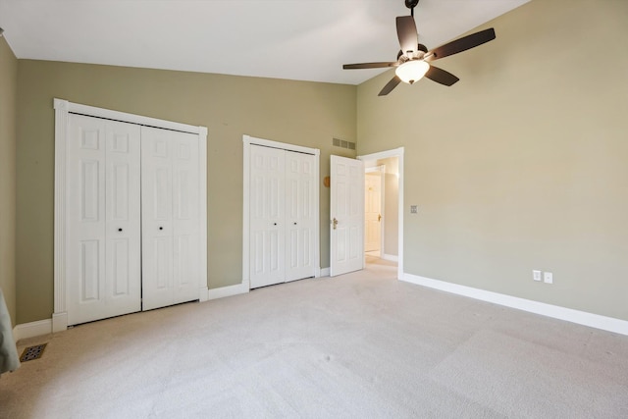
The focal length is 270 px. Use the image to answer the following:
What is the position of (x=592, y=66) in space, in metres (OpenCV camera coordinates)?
(2.87, -1.48, 2.75)

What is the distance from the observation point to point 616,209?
2650 millimetres

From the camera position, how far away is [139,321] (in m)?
2.83

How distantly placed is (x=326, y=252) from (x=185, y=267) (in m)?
2.30

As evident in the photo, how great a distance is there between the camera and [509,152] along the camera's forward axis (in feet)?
10.8

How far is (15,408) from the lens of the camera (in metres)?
1.61

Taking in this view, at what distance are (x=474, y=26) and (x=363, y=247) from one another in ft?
12.3

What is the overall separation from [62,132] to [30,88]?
45 centimetres

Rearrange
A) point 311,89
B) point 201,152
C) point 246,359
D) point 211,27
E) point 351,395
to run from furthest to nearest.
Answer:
point 311,89, point 201,152, point 211,27, point 246,359, point 351,395

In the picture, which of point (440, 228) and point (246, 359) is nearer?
point (246, 359)

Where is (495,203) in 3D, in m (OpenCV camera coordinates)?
(2.34, -0.08, 3.44)

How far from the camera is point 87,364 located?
81.7 inches

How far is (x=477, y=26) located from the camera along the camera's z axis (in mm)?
3506

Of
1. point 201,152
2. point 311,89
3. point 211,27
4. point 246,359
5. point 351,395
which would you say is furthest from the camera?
point 311,89

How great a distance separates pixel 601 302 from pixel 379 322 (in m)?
2.26

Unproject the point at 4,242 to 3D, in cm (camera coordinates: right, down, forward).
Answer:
(-261, 28, 225)

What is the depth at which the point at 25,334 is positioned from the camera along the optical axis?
2.48 metres

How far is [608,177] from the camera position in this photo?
268 centimetres

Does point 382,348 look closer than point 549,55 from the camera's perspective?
Yes

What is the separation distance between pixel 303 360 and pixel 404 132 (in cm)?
373

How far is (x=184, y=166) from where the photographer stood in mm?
3309

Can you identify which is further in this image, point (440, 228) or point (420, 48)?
point (440, 228)

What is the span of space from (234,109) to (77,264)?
100 inches
